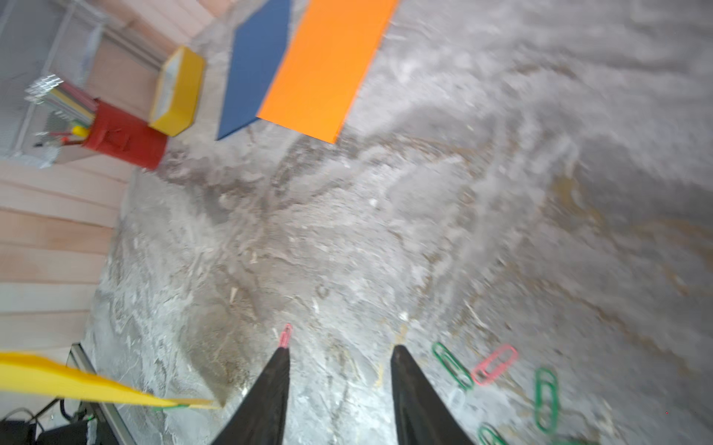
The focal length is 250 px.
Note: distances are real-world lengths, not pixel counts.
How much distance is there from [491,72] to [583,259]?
5.15 inches

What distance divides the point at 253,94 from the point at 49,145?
1.352 ft

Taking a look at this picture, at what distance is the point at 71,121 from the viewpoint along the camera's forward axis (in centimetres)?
44.6

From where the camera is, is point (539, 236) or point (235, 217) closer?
point (539, 236)

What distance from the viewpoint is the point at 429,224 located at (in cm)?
18.3

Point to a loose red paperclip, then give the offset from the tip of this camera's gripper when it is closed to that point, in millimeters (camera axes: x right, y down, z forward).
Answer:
(286, 334), offset (-54, 51, 140)

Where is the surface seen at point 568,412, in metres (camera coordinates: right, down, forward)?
(0.113, 0.090, 0.124)

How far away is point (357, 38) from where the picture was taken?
10.58 inches

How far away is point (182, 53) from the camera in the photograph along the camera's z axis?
47.9 cm

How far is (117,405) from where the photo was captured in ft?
1.311

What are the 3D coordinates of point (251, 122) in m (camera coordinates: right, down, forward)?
(-0.129, -0.128, 0.355)

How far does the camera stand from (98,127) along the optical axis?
0.451 metres

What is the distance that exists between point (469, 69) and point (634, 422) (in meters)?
0.211

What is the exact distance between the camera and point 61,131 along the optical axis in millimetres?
448

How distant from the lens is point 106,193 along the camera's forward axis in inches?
24.76

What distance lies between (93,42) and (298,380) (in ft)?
2.586

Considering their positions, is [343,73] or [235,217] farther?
[235,217]

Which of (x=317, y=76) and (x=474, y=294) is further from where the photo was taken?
(x=317, y=76)
